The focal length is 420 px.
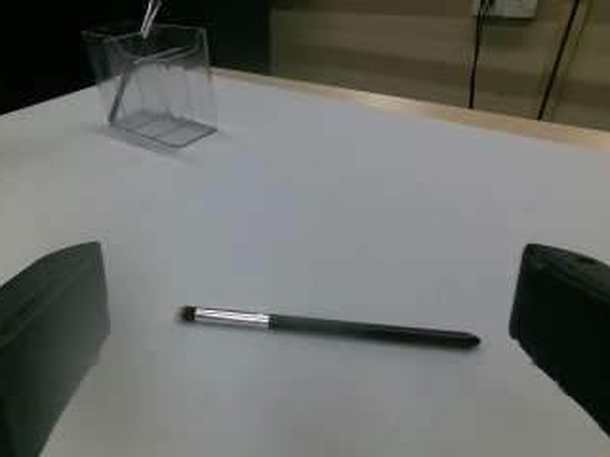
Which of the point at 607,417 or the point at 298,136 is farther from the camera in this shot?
the point at 298,136

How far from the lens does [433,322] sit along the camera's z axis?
0.221 meters

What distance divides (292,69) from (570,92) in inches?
39.68

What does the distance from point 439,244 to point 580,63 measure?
4.395 ft

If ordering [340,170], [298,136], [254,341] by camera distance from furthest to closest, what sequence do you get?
[298,136] > [340,170] > [254,341]

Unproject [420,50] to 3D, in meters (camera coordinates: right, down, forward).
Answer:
(0.399, -0.622, 1.475)

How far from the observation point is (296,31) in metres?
1.678

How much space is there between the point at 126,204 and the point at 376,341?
0.222m

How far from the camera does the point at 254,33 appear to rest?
1.372 metres

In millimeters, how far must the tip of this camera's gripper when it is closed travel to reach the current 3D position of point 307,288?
132

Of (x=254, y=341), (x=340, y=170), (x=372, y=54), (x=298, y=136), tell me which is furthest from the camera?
(x=372, y=54)

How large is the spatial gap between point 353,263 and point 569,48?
1.374 meters

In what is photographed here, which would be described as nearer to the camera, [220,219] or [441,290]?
[441,290]

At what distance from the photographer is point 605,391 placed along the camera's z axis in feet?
0.242

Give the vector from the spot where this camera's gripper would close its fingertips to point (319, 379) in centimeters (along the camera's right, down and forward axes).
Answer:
(0.7, 6.4, 8.0)

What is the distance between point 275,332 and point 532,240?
0.575 feet

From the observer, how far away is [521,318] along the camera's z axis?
0.091 meters

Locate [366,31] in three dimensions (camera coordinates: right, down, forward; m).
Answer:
(0.224, -0.722, 1.533)

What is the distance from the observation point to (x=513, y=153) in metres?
0.374

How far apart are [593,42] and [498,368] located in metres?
1.411

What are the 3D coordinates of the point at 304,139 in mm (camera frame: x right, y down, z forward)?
(-2, -88, 411)

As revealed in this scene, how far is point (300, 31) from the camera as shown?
1668 millimetres

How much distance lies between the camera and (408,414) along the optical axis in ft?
0.589

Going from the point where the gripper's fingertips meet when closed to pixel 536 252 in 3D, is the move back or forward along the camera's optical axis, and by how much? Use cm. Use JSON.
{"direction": "back", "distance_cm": 2.6}

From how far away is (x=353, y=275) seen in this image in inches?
9.88

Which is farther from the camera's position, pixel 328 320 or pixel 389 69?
pixel 389 69

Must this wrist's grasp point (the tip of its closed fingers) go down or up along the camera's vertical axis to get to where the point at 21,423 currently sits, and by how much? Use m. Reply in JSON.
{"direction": "down", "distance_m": 0.023}
